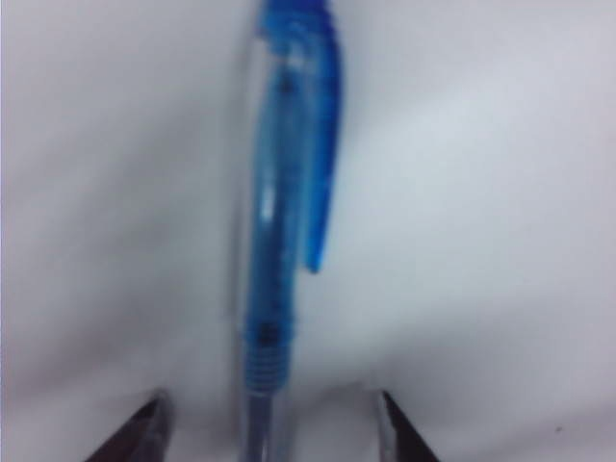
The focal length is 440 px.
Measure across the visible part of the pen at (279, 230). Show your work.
Real size ≈ 1.5 cm
Edge pixels: (250, 229), (325, 233)
Size in pixels = √((325 − 250)² + (233 − 229)²) = 75 px
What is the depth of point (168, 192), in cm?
8.7
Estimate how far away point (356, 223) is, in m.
0.09
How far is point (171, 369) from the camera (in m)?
0.10
